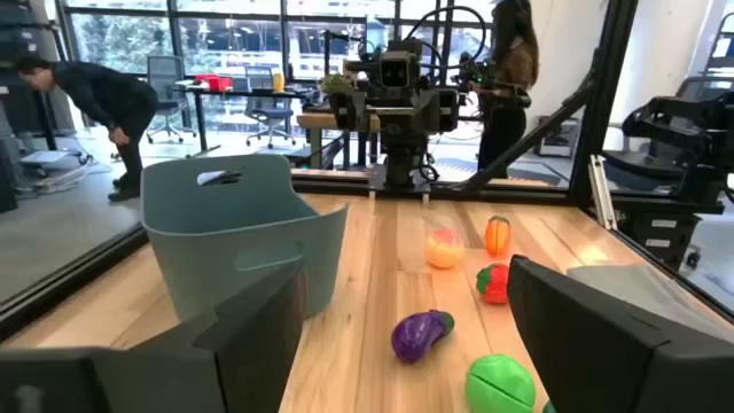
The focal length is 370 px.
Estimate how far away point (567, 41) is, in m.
3.576
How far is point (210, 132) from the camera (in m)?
4.373
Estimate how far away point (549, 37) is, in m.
3.572
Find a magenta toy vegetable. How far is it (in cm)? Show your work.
Position in the image: (424, 327)
Edges: (407, 317), (432, 344)
Span in the image = sqrt((432 - 407)^2 + (344 - 317)^2) = 37 px
Physical span ≈ 3.2 cm
Depth = focal length * physical span / span in the image = 370 * 3.2 / 37 = 32.0 cm
